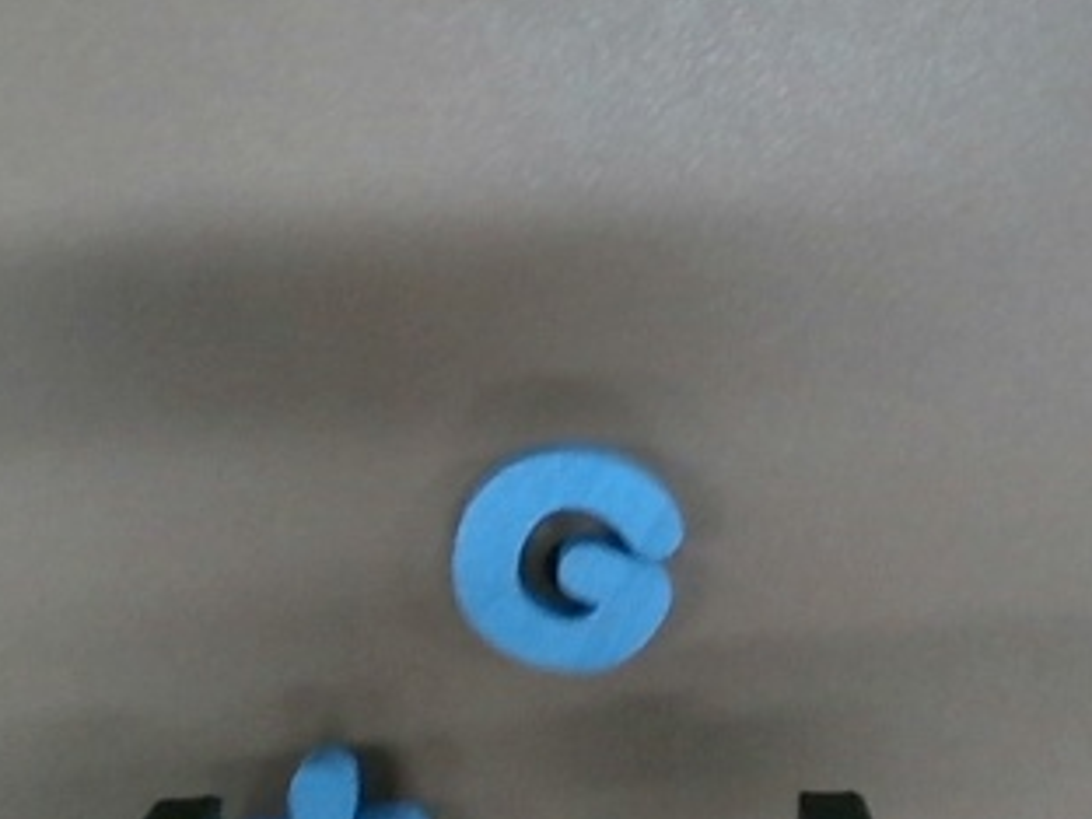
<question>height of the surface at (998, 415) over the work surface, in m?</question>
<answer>0.000 metres</answer>
